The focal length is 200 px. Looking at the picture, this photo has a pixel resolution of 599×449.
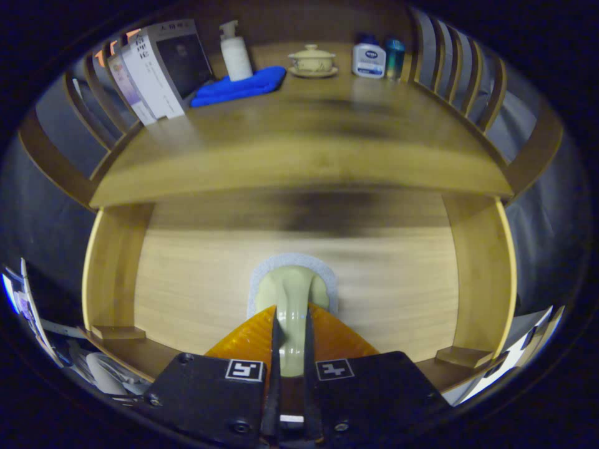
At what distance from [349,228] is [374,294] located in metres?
0.10

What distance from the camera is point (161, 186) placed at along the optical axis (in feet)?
0.52

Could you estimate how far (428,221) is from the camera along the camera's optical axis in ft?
0.83

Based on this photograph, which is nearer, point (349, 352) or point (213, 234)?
point (349, 352)

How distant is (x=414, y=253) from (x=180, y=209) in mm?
363

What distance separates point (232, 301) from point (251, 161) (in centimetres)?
18.8

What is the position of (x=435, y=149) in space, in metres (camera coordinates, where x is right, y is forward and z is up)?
(0.145, 0.161, 0.092)

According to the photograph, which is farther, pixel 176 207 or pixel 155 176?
pixel 176 207

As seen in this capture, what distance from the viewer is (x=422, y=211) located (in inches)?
10.19

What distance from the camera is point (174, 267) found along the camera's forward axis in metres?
0.25

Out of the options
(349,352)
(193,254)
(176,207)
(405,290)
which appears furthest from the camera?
(176,207)

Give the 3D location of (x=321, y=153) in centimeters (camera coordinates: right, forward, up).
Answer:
(1.9, 16.0, 7.0)

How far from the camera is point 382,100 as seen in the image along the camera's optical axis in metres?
0.21

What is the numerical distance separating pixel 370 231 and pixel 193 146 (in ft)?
0.81

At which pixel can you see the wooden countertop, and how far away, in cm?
(301, 156), 16.0 cm

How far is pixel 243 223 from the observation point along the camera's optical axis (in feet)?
0.89

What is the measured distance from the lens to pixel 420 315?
0.639 feet

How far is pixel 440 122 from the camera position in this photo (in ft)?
0.62
